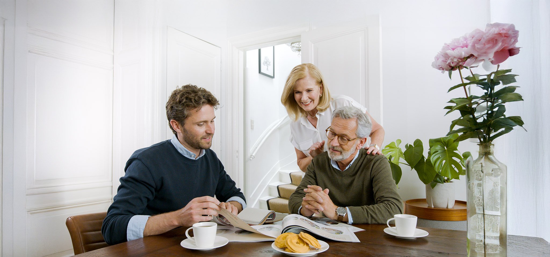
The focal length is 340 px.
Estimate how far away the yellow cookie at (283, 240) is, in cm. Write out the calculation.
Endpoints: (292, 232), (278, 247)
Actual size ≈ 5.9 cm
Apparent size = √((292 - 278)² + (247 - 232)²) = 21 px
Distance = focal length · actual size / apparent size = 340 · 5.9 / 21 = 95.5 cm
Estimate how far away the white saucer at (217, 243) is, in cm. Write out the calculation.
Endpoints: (180, 245), (228, 241)
Actual size ≈ 14.7 cm
Apparent size = √((228 - 180)² + (245 - 241)²) = 48 px
Distance = focal length · actual size / apparent size = 340 · 14.7 / 48 = 104.1 cm
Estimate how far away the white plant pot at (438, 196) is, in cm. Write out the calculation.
Endpoints: (425, 195), (454, 195)
Actual size ≈ 19.6 cm
Apparent size = 454 - 425 = 29 px
Distance = focal length · actual size / apparent size = 340 · 19.6 / 29 = 229.8 cm
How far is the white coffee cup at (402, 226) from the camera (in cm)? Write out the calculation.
Endpoints: (386, 222), (416, 222)
Actual size ≈ 9.9 cm
Apparent size = 416 - 386 = 30 px
Distance = focal length · actual size / apparent size = 340 · 9.9 / 30 = 112.2 cm
